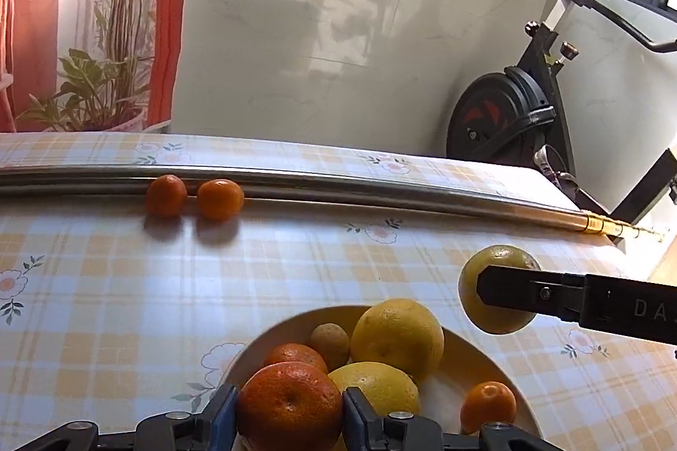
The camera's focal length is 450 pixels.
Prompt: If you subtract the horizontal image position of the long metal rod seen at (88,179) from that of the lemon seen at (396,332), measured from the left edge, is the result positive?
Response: Yes

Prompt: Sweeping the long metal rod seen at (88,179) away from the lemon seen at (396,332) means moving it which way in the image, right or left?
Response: Left

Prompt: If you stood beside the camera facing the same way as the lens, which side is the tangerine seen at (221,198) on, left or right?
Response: Left

